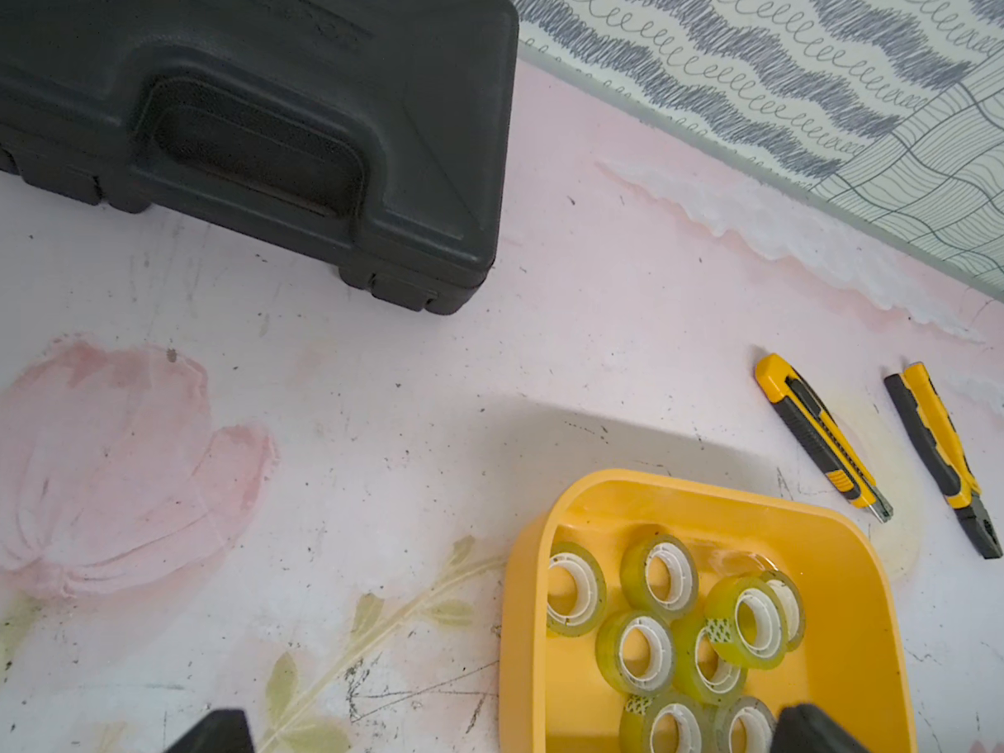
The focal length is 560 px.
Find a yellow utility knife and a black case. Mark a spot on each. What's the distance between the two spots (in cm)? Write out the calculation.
Yellow utility knife: at (789, 390), depth ≈ 42.3 cm
Black case: at (277, 88), depth ≈ 25.1 cm
Offset in the image plane ≈ 33.8 cm
Depth offset = 42.3 − 25.1 = 17.2 cm
Straight-line distance = √(offset in the image plane² + depth offset²) = √(33.8² + 17.2²) = 37.9 cm
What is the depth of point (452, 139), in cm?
28.5
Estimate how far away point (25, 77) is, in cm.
20.8
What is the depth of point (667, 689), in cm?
31.1
